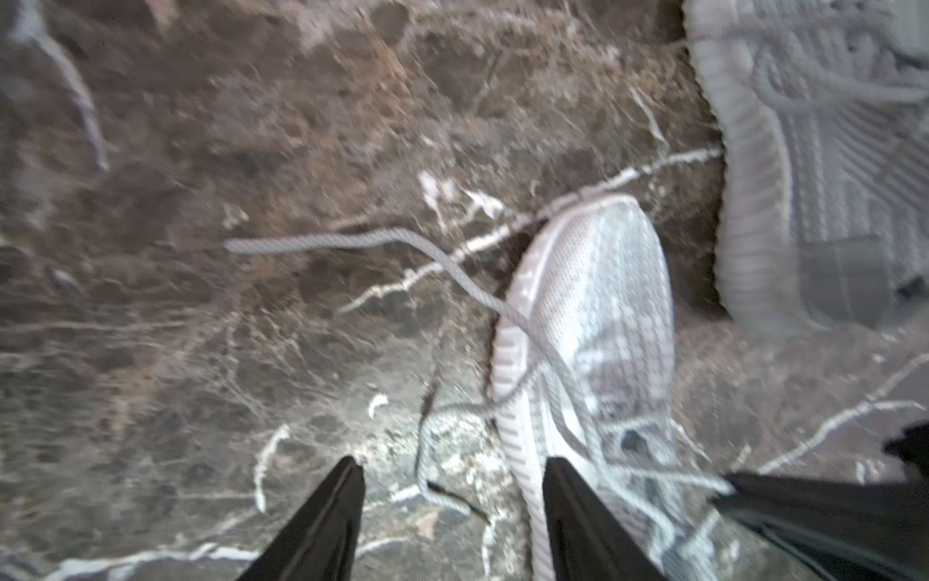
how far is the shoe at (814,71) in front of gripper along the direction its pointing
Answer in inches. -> 4.2
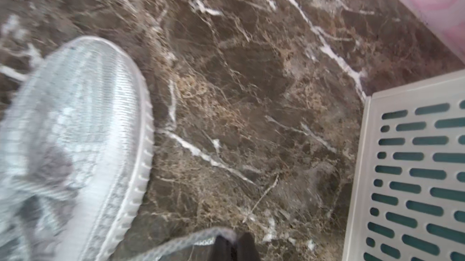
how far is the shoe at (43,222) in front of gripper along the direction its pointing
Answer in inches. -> 1.1
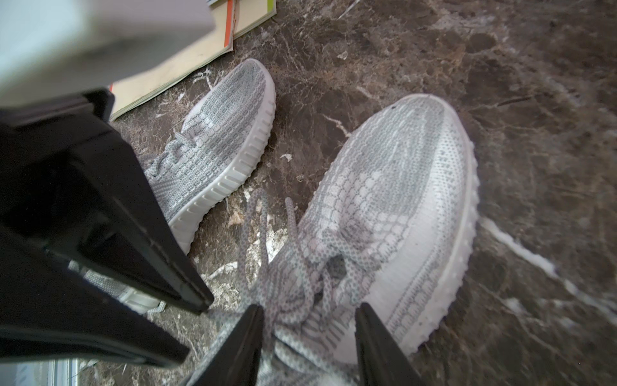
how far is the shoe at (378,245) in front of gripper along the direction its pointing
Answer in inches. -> 1.1
